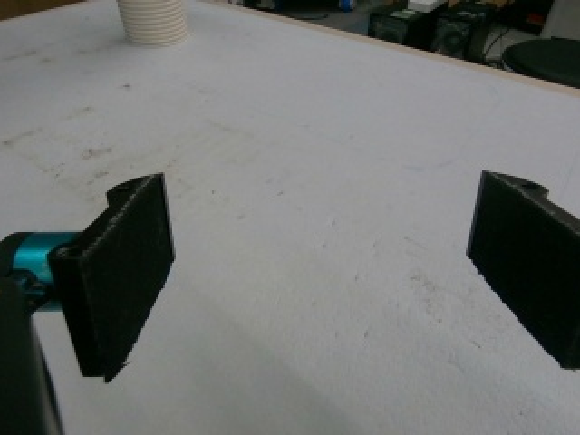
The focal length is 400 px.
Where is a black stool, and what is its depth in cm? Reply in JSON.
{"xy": [577, 64], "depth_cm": 94.8}
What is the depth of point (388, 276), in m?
0.206
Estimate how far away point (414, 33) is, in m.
1.487
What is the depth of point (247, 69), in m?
0.403
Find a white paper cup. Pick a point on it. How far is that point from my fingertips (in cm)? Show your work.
Where the fingertips would meet: at (320, 240), depth ~ 11.2 cm
White paper cup: at (164, 26), depth ~ 44.5 cm
Ahead = object depth - fingertip depth = 44.5 - 11.2 = 33.3 cm
Right of the fingertips ~ -15.1 cm
Down from the fingertips ~ -22.3 cm
Straight-line distance = sqrt(ahead**2 + right**2 + down**2) = sqrt(33.3**2 + (-15.1)**2 + (-22.3)**2) = 42.8 cm
